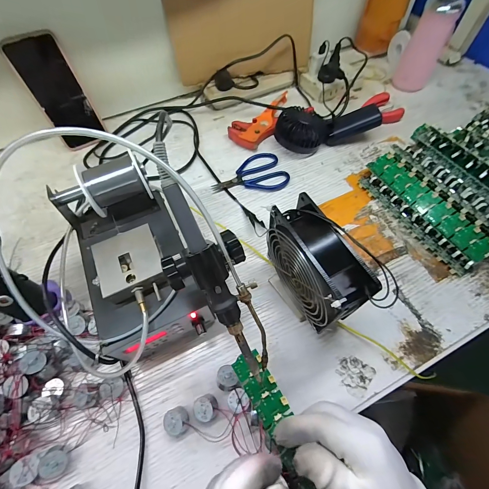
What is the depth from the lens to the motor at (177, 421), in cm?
27.4
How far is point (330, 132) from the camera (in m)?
0.445
